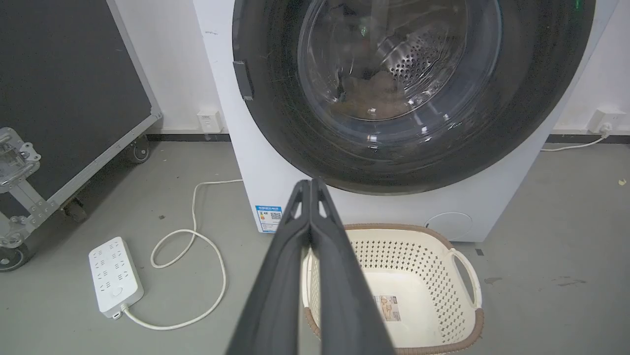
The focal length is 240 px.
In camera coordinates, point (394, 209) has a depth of 58.0 centimeters.
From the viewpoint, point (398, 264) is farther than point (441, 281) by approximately 8.1 centimeters.
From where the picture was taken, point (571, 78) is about 31.2 centimeters away.
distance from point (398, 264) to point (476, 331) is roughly 23.9 centimeters
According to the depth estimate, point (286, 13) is 34.7 centimeters from the camera.
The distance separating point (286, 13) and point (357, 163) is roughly 27.6 centimeters.
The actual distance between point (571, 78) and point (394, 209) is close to 38.4 centimeters.
